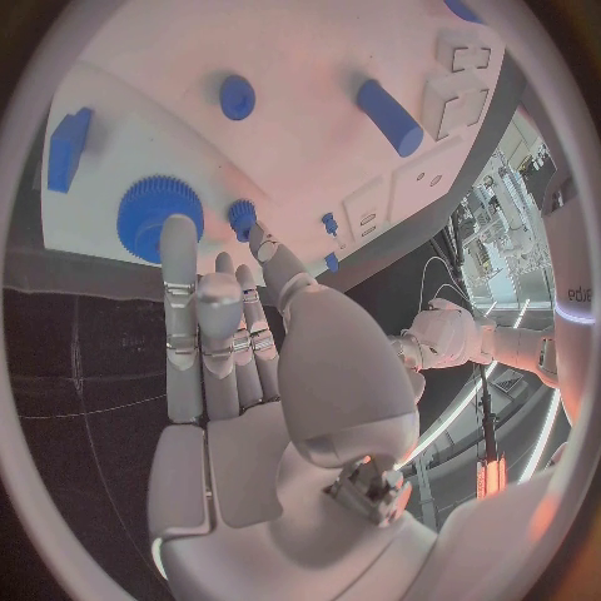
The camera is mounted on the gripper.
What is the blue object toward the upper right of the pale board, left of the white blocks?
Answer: It is a blue cylinder-shaped peg.
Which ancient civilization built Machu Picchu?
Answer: Machu Picchu was built by the Inca in the 15th century.
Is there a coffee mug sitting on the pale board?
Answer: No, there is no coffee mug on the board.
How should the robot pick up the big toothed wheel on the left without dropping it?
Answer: It should grip the wheel gently but firmly on opposite sides of its rim and lift it straight away from the board.
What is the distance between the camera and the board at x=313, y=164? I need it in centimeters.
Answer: 10 centimetres
